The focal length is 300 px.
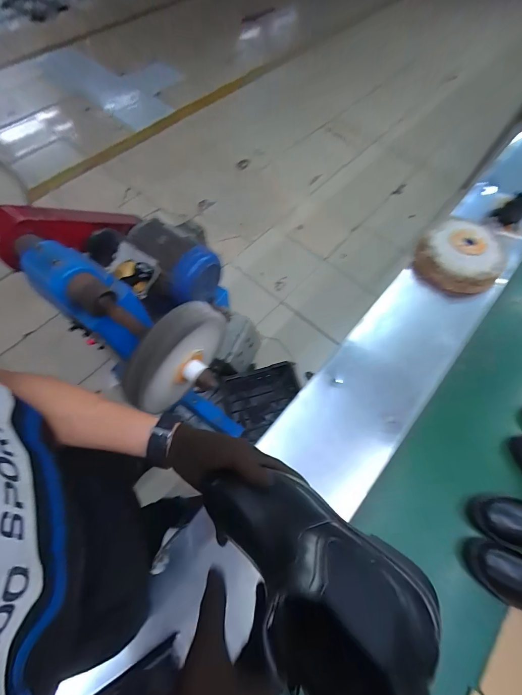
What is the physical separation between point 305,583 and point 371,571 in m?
0.095

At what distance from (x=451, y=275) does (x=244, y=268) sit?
44.93 inches

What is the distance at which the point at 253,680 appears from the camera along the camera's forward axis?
253 millimetres

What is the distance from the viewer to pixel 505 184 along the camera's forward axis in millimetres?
1124

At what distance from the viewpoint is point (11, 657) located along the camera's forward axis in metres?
0.214

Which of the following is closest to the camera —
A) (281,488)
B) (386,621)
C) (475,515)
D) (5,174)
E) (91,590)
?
(386,621)

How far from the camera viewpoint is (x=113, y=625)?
0.413 metres

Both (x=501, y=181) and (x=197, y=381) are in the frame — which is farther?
(x=501, y=181)

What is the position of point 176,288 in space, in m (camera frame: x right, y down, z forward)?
(-0.284, -0.200, 1.020)

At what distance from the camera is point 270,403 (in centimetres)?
126.4

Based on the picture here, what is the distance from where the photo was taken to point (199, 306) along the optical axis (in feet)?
2.021

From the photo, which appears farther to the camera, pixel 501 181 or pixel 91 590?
pixel 501 181

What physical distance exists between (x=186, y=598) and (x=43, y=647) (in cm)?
28.6

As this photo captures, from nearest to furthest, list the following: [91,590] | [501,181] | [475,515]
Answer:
[91,590], [475,515], [501,181]

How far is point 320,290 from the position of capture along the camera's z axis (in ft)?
5.442

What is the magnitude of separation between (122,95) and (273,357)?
86.89 inches

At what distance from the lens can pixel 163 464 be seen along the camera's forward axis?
0.389m

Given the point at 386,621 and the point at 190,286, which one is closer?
the point at 386,621

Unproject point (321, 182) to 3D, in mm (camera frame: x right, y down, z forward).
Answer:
(397, -1085, 1987)

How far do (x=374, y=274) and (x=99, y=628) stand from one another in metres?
1.715

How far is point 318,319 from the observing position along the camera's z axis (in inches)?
67.48

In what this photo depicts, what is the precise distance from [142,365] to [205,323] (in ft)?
0.479

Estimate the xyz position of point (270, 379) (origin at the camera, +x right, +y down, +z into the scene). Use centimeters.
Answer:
(4.4, 14.4, 135.8)
